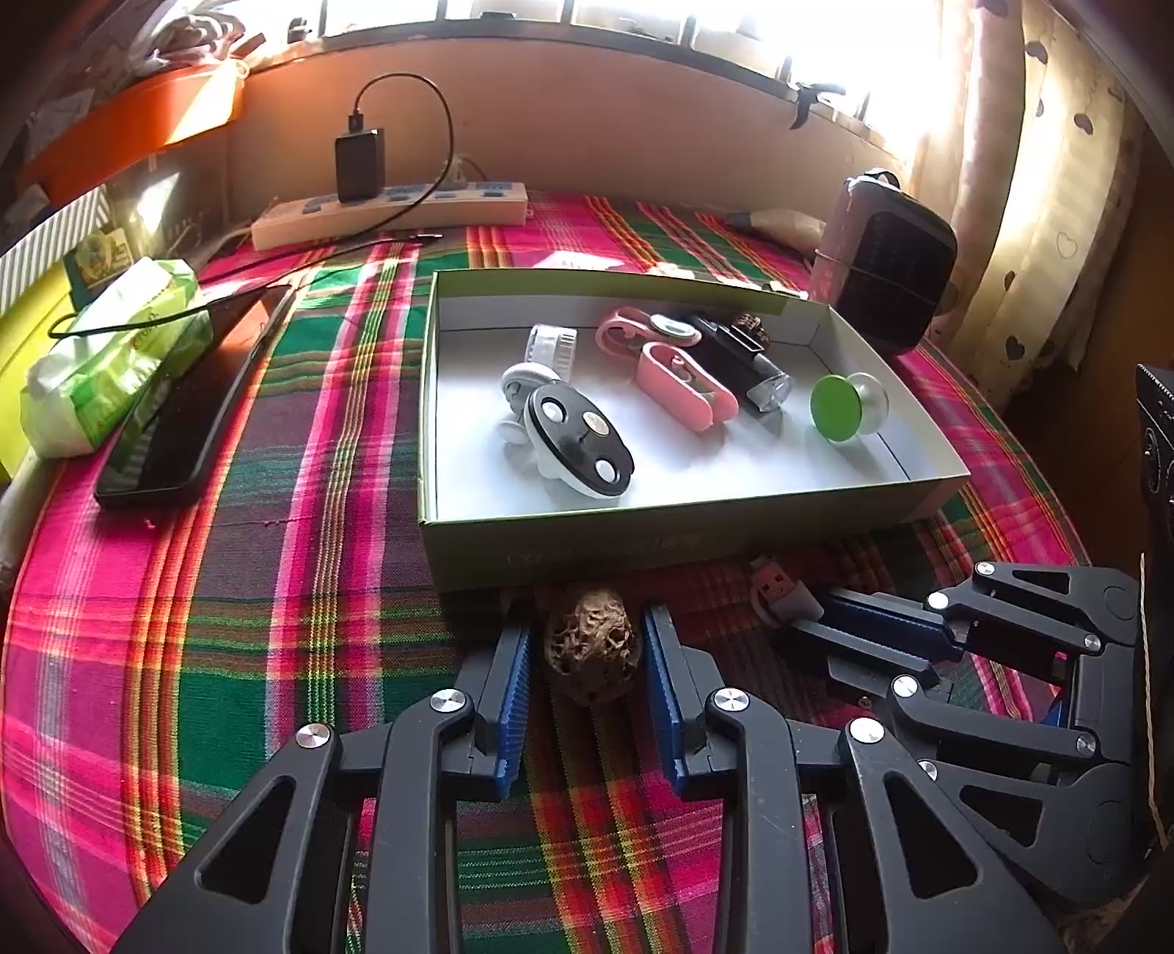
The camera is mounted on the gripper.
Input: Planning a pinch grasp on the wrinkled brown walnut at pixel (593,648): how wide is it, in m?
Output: About 0.024 m.
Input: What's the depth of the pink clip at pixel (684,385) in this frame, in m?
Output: Estimated at 0.183 m.
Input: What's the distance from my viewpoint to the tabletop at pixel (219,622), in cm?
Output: Roughly 10.7 cm from the viewpoint.
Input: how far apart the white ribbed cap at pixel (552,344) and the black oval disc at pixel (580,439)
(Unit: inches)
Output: About 1.9 in apart.
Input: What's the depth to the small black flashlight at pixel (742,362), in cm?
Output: 20.2 cm.
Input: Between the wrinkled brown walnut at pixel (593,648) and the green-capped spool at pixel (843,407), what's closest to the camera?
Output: The wrinkled brown walnut is nearer.
